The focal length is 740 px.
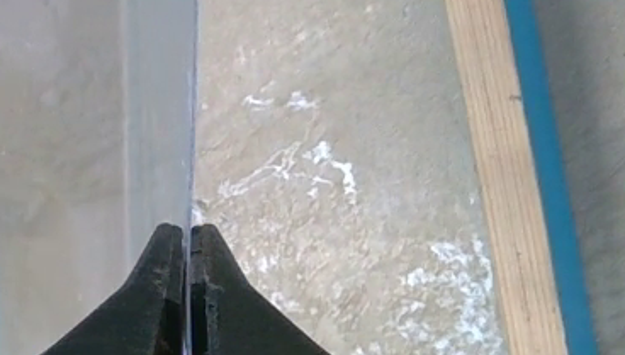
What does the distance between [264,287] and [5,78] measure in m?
0.169

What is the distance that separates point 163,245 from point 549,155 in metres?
0.105

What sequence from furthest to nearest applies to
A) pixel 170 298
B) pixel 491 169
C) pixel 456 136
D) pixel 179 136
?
pixel 179 136, pixel 456 136, pixel 491 169, pixel 170 298

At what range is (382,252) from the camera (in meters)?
0.224

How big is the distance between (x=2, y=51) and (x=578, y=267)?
0.856 ft

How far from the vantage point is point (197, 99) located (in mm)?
258

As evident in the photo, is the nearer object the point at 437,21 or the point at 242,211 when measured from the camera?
the point at 437,21

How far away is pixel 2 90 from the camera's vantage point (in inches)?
12.94

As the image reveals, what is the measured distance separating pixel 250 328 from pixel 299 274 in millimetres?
150

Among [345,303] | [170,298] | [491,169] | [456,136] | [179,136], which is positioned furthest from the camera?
[179,136]

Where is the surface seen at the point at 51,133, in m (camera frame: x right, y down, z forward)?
(-0.114, -0.019, 0.310)

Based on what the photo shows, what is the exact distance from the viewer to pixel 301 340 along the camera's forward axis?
0.091m

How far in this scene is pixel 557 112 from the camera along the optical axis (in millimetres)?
193

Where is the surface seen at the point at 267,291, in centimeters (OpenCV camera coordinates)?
(-1.6, 3.8, 24.8)

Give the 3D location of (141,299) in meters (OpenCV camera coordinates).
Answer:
(-0.023, 0.017, 0.099)

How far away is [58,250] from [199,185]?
3.60 inches

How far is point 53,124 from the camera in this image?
309 millimetres

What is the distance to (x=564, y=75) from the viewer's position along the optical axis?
0.192 m

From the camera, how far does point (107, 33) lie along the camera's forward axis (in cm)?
28.3

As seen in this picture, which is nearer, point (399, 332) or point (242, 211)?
point (399, 332)

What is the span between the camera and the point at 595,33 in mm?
187

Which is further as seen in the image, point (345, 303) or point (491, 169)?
point (345, 303)

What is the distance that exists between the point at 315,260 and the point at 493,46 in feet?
0.294
